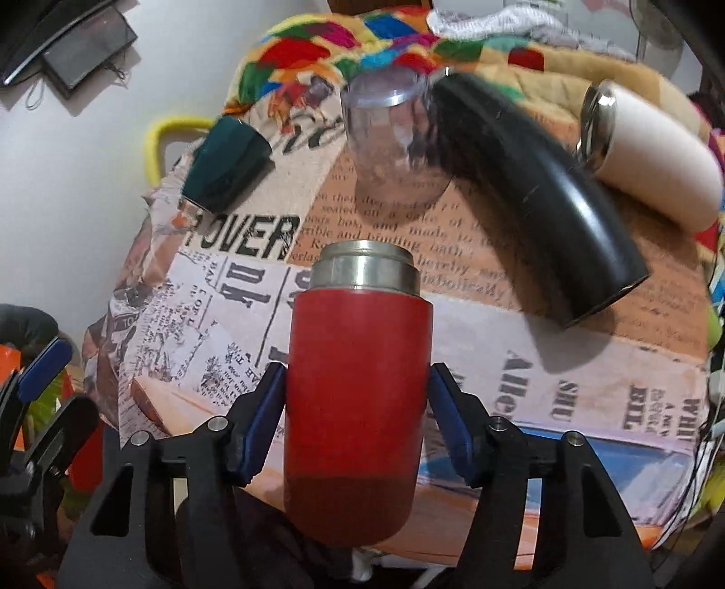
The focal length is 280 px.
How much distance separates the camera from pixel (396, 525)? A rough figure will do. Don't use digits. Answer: Nine centimetres
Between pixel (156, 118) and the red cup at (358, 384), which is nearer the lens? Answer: The red cup at (358, 384)
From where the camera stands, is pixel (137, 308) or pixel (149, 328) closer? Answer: Pixel (149, 328)
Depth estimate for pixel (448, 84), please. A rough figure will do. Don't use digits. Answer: Fifteen centimetres
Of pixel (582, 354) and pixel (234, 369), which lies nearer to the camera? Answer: Pixel (582, 354)
